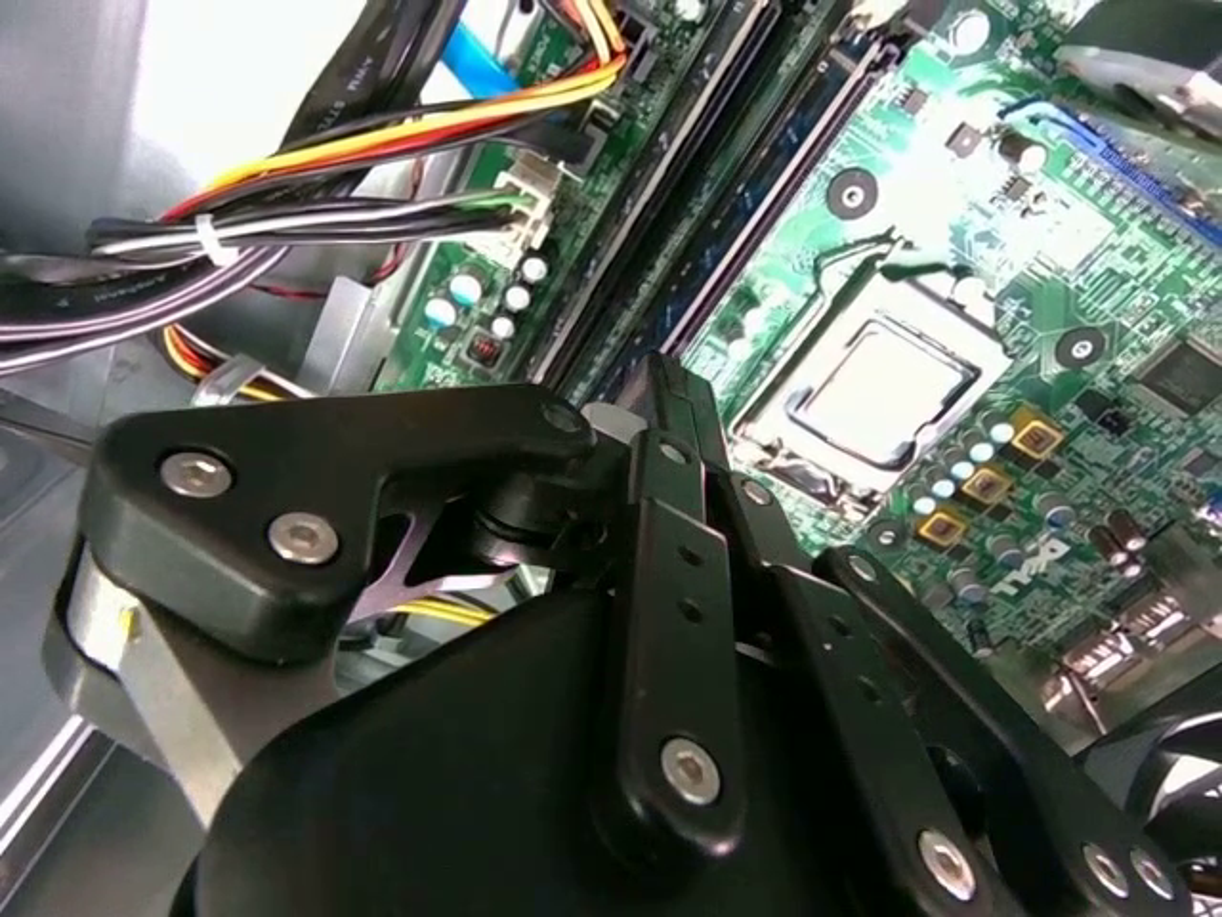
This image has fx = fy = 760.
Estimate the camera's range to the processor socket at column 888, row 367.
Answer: Approx. 19.6 cm
